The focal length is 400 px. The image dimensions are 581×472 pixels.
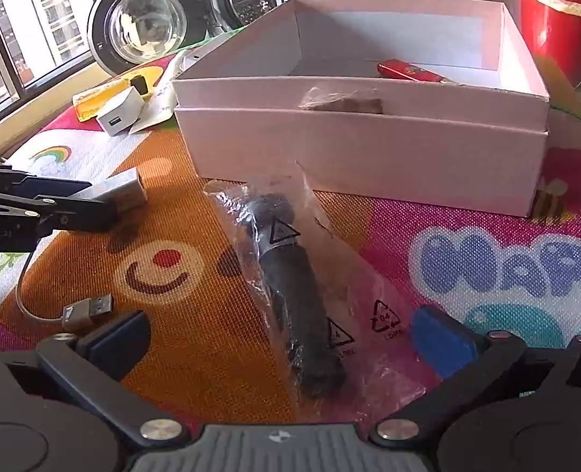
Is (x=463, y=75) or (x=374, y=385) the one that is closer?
(x=374, y=385)

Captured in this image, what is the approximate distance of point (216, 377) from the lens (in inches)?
6.04

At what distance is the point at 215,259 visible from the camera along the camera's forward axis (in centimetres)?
20.2

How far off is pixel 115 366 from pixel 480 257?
159 millimetres

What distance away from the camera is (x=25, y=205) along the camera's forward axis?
17.6 cm

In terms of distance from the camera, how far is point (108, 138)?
1.079 feet

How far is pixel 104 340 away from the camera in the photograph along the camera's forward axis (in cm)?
9.1

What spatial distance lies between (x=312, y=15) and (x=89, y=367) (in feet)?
1.156

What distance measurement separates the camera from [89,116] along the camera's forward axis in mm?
363

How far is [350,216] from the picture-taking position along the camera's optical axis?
209mm

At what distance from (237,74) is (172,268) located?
0.494 feet

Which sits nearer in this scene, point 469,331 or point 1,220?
point 469,331

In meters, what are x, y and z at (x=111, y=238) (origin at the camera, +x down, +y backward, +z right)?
(0.003, -0.226, -0.107)

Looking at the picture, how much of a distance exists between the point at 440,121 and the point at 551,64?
0.978 feet

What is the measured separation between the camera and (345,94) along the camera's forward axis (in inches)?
6.88

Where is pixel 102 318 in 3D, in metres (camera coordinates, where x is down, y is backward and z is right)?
(0.042, -0.183, -0.094)

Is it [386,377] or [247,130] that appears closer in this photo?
[386,377]

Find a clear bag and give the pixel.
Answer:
(296, 284)
